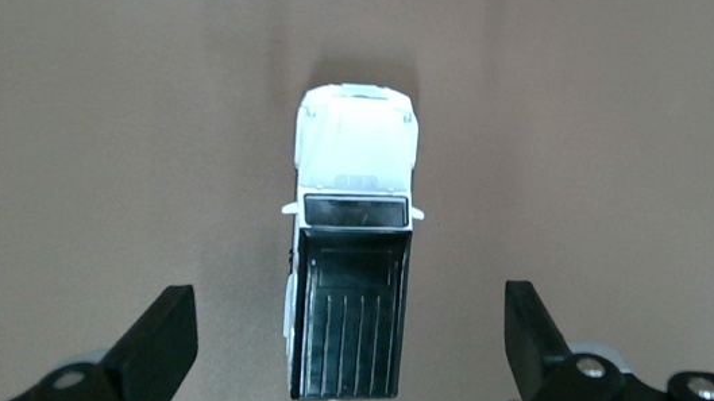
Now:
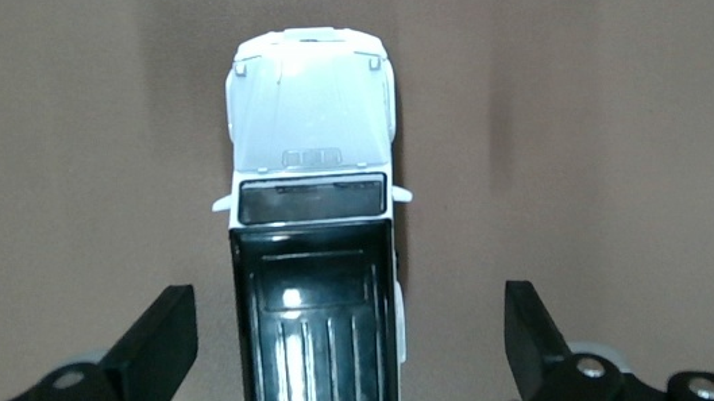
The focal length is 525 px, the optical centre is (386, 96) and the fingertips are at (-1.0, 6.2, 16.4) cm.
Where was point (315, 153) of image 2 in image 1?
[358, 178]
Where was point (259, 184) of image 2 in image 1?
[317, 196]
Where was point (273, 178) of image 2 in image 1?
[327, 193]
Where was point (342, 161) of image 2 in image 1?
[377, 186]
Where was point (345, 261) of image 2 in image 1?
[377, 257]
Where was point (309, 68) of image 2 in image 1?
[361, 117]
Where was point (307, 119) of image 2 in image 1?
[355, 153]
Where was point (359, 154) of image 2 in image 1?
[389, 182]
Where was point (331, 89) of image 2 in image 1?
[374, 134]
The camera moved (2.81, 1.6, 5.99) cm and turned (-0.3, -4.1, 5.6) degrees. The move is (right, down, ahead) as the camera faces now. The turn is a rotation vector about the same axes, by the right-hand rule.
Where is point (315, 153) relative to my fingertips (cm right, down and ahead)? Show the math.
Match in image 1: (358, 178)
Lens distortion: small
With the camera's turn undone = (358, 178) rotated by (0.3, 4.1, -5.6) degrees = (404, 176)
Disparity in x = 404 - 315 = 89 px
Pixels from centre = 404 - 386 = 18 px
Depth = (focal length * move right - pixels from centre * move ahead) / disparity = (525 * 2.81 - 18 * 5.99) / 89 = (1475.25 - 107.82) / 89 = 1367.43 / 89 = 15.4 cm
Right of the camera = (x - centre x) * depth / focal length = (315 - 386) * 15.4 / 525 = -2.1 cm
Down from the camera = (y - centre y) * depth / focal length = (153 - 96) * 15.4 / 525 = 1.7 cm
Offset = (right, down, depth) - fingertips = (-2.1, 1.7, 15.4) - (-1.0, 6.2, 16.4) = (-1.1, -4.5, -1.0) cm
Between the fingers? no
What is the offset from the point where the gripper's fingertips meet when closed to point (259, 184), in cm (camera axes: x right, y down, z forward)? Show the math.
Match in image 1: (317, 196)
Lens distortion: small
With the camera's turn undone = (317, 196) rotated by (0.3, 4.1, -5.6) degrees = (365, 197)
Disparity in x = 365 - 259 = 106 px
Pixels from centre = 365 - 386 = -21 px
Depth = (focal length * move right - pixels from centre * move ahead) / disparity = (525 * 2.81 - (-21) * 5.99) / 106 = (1475.25 - (-125.79)) / 106 = 1601.04 / 106 = 15.1 cm
Right of the camera = (x - centre x) * depth / focal length = (259 - 386) * 15.1 / 525 = -3.7 cm
Down from the camera = (y - centre y) * depth / focal length = (184 - 96) * 15.1 / 525 = 2.5 cm
Offset = (right, down, depth) - fingertips = (-3.7, 2.5, 15.1) - (-1.0, 6.2, 16.4) = (-2.7, -3.7, -1.3) cm
Between the fingers? no
